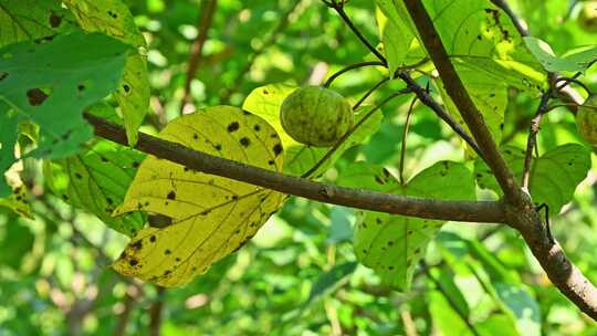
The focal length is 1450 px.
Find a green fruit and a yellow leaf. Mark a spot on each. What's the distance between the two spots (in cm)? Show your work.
Green fruit: pixel (316, 116), depth ≈ 68.2 cm
Yellow leaf: pixel (199, 197), depth ≈ 71.4 cm
Difference across the image ≈ 6.9 cm
Depth difference = 71.4 − 68.2 = 3.2 cm
Straight-line distance = √(difference across the image² + depth difference²) = √(6.9² + 3.2²) = 7.6 cm
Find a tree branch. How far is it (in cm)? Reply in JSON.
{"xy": [303, 186], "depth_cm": 61.9}
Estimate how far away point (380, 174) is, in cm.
81.2
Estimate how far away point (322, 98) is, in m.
0.686
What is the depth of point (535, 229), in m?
0.669
